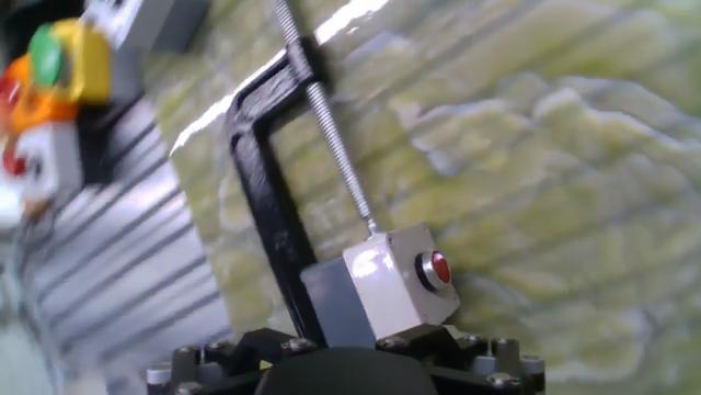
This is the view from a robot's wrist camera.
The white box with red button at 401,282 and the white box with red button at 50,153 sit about 44.1 cm from each other.
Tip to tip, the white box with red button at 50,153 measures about 8.3 cm.
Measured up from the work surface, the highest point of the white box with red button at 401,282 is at 7.7 cm.
